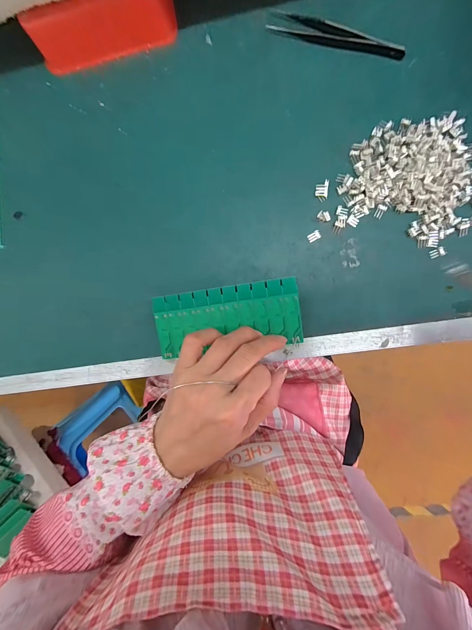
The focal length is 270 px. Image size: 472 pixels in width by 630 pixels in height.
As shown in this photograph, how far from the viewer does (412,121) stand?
229 millimetres

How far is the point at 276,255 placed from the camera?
10.17 inches

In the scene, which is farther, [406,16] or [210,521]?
[406,16]

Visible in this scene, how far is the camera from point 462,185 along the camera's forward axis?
0.751 feet

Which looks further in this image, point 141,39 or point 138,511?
point 141,39

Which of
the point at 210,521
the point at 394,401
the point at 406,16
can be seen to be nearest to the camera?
the point at 210,521

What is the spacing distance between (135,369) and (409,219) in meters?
0.299

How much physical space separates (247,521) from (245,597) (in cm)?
4.2

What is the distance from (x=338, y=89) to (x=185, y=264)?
8.27 inches

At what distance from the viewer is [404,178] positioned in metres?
0.228

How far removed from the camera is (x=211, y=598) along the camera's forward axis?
0.533 ft

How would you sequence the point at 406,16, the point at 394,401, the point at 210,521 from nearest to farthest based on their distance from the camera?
1. the point at 210,521
2. the point at 406,16
3. the point at 394,401

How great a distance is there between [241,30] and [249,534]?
41.0cm

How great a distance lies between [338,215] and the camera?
0.244 meters

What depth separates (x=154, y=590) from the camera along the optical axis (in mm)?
167

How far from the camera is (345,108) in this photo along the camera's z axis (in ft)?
0.775

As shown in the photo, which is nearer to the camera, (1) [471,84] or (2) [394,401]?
(1) [471,84]

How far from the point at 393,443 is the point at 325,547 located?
1029 mm

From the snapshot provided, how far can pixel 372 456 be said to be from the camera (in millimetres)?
1069

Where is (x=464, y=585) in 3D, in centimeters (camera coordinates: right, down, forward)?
(23.0, 27.2, 27.0)

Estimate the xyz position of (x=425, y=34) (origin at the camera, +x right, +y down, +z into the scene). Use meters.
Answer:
(0.157, -0.232, 0.223)

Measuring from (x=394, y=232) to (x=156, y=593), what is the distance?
12.69 inches

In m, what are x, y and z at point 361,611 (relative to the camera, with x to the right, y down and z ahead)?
(0.077, 0.181, 0.164)
